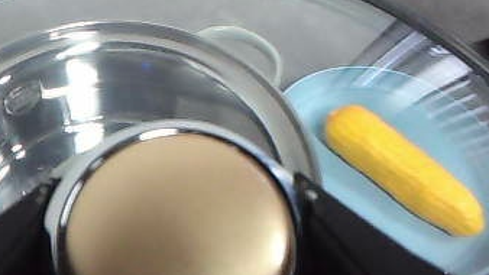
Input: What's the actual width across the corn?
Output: 1.7 inches
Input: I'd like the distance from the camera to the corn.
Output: 19.5 inches
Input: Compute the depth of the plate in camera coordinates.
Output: 22.4 inches
